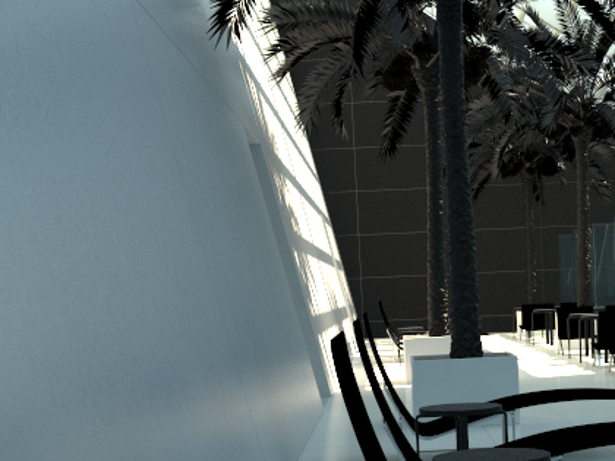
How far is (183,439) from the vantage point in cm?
570

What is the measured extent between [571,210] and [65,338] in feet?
111

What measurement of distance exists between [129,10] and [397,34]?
335 cm

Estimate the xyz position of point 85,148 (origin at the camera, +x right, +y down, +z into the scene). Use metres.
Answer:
(-0.91, -0.32, 5.55)

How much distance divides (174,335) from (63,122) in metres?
1.40

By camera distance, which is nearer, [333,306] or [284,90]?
[333,306]

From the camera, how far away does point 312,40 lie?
17579mm

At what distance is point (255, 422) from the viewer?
8.27m

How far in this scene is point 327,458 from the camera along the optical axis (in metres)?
10.1

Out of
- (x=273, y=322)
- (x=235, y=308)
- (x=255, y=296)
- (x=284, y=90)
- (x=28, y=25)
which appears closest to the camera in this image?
(x=28, y=25)

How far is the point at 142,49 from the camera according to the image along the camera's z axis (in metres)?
8.23

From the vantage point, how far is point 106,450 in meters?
4.31

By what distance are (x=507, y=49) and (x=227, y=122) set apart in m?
5.15

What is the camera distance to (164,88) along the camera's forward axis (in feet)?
28.6

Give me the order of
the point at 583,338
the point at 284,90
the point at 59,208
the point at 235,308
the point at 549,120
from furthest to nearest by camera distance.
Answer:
1. the point at 284,90
2. the point at 549,120
3. the point at 583,338
4. the point at 235,308
5. the point at 59,208

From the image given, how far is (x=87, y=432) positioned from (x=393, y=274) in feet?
109

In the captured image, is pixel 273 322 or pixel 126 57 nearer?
pixel 126 57

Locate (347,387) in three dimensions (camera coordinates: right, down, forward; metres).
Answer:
(0.13, 0.52, 4.26)

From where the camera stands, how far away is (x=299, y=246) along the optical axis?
61.0ft

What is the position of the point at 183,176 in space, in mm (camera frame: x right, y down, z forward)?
(-771, -323, 8364)

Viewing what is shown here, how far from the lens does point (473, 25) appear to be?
14.8 metres

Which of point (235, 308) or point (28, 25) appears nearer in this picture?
point (28, 25)

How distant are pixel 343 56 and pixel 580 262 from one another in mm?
9265
